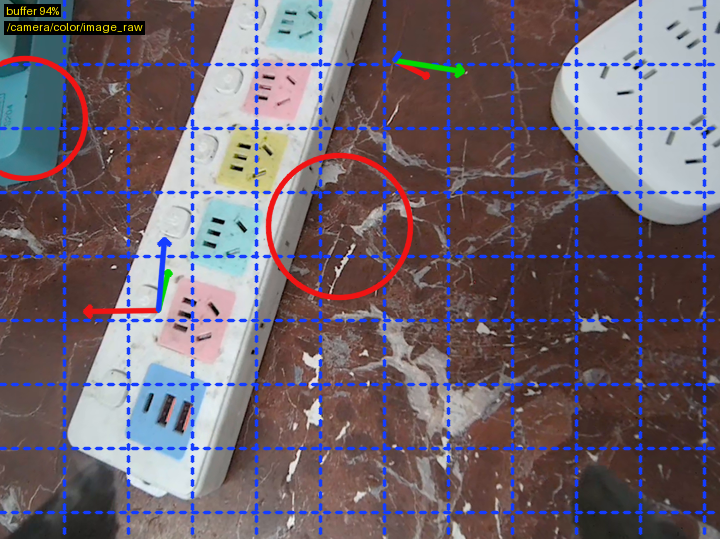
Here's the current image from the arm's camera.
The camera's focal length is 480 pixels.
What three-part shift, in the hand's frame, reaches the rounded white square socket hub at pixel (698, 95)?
170 mm right, 33 mm up and 158 mm forward
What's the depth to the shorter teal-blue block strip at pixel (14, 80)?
323 mm
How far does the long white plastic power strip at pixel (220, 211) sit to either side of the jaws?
61 mm left
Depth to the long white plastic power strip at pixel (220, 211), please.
259 mm
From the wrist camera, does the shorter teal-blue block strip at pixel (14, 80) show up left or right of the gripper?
left
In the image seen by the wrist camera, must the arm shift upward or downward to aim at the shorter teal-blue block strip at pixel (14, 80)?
up
